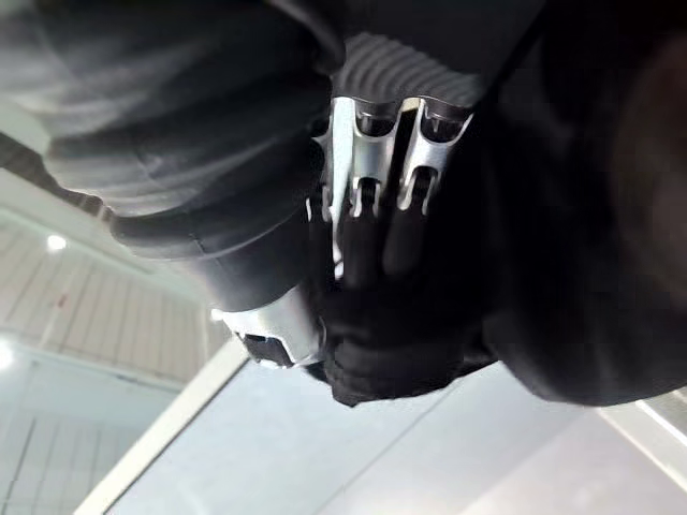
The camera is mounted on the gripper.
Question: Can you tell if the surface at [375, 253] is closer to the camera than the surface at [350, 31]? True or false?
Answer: false

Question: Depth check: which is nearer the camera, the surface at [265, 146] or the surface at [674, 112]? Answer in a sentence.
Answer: The surface at [265, 146] is nearer the lens.

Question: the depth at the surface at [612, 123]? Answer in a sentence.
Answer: The depth is 9.9 cm.

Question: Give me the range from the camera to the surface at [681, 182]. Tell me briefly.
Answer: Approximately 8.6 cm.

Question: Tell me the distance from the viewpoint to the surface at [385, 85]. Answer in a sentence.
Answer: I'd estimate 7.4 cm.

